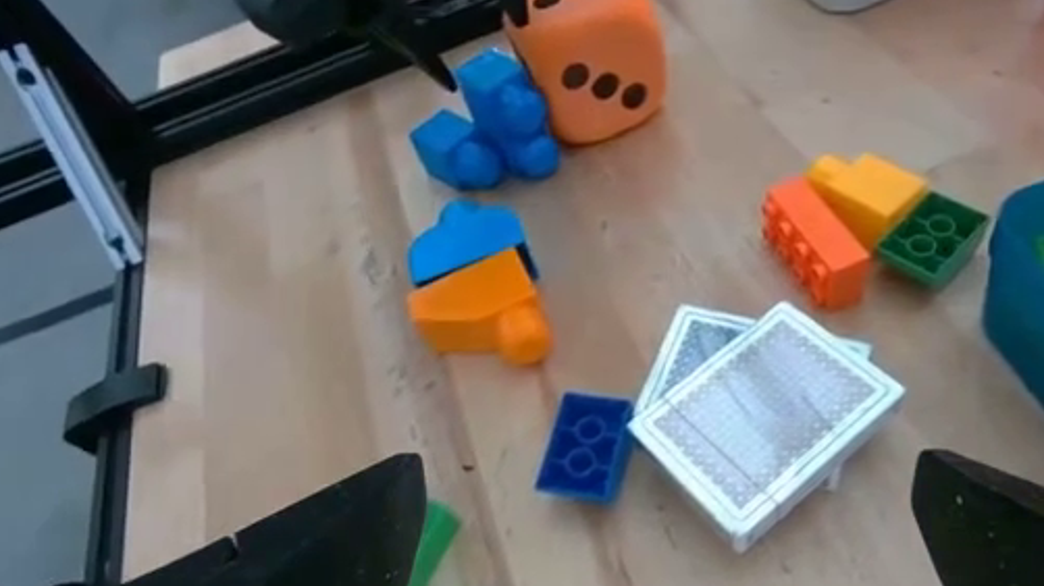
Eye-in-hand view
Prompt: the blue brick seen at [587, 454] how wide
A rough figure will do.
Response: 36 mm

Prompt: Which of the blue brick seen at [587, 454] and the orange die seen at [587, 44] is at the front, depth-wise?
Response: the blue brick

